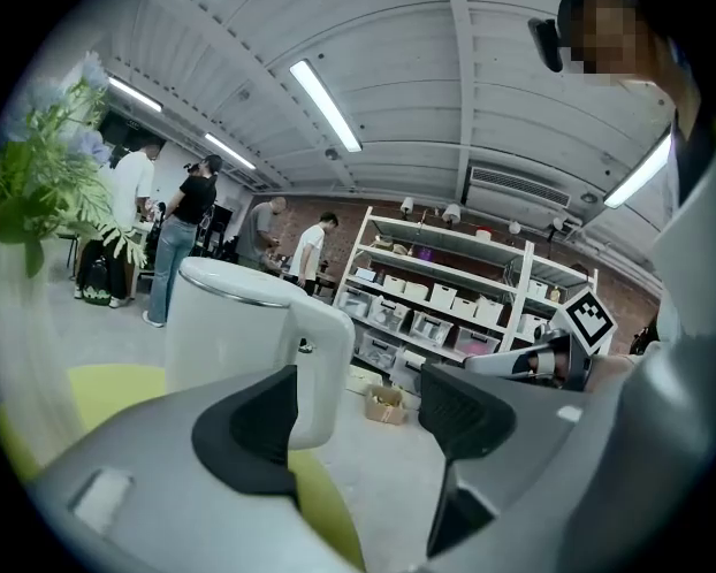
> Find a kettle and give the pixel.
(237, 341)
> Depth-wise, the point at (378, 153) or the point at (348, 224): which comes first?
The point at (378, 153).
